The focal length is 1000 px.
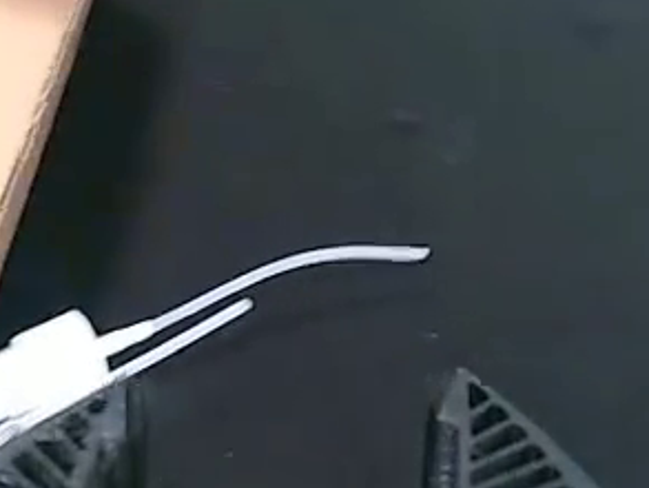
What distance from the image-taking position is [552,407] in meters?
0.30

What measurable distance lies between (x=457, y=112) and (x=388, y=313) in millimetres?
83

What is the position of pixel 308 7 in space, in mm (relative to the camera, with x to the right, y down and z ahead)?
(-5, -81, 347)

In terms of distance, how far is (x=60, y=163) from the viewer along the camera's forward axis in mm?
288

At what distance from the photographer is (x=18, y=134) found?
0.942 feet

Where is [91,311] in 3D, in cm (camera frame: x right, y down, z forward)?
(-6.3, 1.8, 26.8)

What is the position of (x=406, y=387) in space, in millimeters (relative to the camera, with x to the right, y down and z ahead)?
(23, 40, 285)

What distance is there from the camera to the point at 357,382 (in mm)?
281

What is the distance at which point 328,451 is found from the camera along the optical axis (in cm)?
26.9

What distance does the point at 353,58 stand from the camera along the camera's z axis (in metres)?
0.34

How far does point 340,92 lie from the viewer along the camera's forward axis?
332 mm

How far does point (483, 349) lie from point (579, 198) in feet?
0.23

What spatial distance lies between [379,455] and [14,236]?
11.6cm

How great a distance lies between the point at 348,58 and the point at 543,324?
0.11 meters

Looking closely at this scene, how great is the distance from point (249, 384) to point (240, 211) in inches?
2.16

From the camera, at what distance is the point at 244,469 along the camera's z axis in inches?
10.21

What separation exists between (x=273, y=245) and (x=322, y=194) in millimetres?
25

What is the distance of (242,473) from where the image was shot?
0.26m
